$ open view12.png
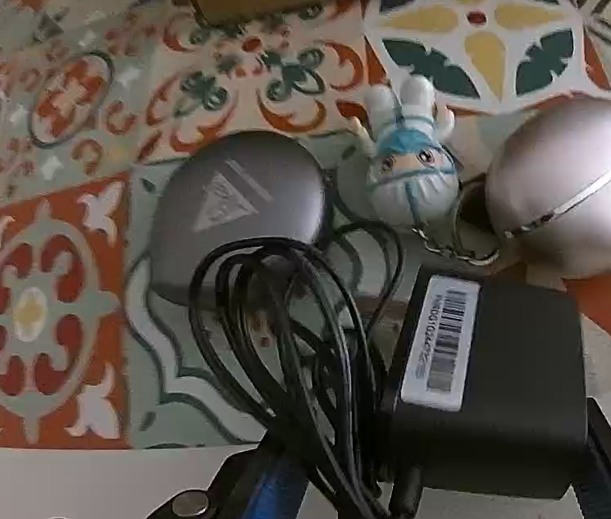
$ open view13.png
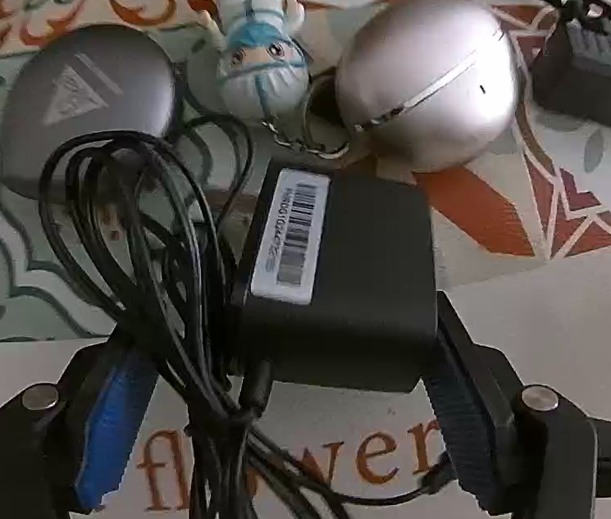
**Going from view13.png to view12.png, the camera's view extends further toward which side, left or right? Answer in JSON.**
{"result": "left"}

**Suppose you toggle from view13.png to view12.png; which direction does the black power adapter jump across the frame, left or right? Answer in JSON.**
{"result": "right"}

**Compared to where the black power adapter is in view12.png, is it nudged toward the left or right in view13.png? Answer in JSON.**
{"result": "left"}

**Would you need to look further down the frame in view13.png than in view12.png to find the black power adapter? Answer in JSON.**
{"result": "no"}

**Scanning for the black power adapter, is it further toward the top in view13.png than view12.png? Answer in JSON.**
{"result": "yes"}

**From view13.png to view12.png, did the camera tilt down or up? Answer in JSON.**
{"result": "up"}

